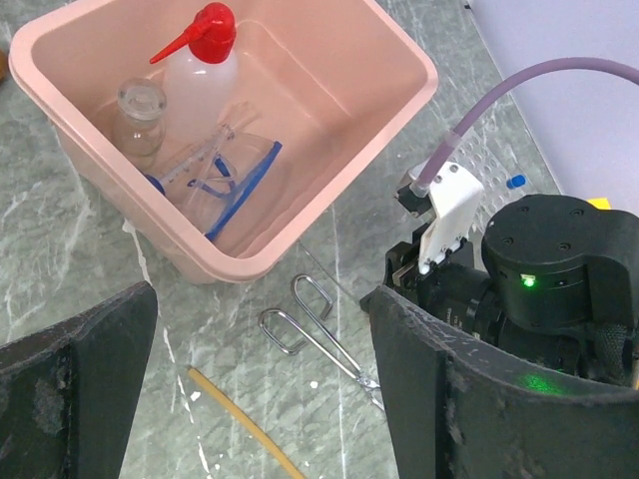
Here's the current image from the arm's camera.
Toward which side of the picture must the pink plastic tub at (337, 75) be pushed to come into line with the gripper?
Left
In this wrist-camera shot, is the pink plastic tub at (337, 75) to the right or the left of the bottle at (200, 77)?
Right
